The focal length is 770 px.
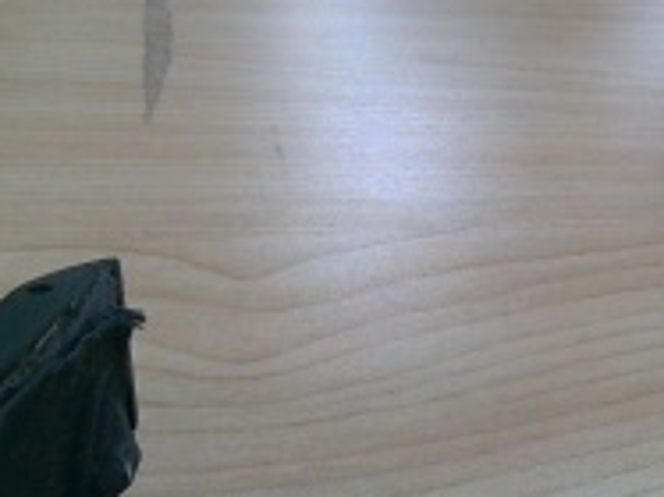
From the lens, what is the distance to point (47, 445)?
0.075 metres

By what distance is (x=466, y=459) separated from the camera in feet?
0.476

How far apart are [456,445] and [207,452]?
0.047 m

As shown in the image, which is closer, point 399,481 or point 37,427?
point 37,427

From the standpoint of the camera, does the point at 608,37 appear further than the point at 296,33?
Yes

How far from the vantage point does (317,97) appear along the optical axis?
243mm

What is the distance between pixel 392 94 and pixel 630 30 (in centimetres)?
12.5

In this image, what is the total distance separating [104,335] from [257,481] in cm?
6.2

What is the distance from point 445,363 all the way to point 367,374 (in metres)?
0.018

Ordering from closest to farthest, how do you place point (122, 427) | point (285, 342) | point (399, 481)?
point (122, 427)
point (399, 481)
point (285, 342)

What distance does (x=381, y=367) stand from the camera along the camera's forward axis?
6.33 inches

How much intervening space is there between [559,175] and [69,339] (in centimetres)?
17.3

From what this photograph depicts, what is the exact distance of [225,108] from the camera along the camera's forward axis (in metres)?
0.233

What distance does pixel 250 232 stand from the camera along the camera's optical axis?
0.190m

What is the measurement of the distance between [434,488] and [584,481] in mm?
30

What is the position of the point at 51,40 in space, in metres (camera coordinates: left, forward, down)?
(0.088, 0.253, -0.066)

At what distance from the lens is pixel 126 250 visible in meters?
0.182

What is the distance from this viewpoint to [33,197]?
19.3cm

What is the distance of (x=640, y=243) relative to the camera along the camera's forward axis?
0.665 ft

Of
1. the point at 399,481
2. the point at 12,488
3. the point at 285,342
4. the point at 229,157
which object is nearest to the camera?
the point at 12,488

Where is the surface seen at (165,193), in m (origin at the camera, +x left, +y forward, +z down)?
(0.042, 0.199, -0.014)

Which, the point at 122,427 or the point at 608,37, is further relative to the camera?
the point at 608,37

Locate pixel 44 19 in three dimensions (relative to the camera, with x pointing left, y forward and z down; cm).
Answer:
(9.4, 26.4, -7.5)
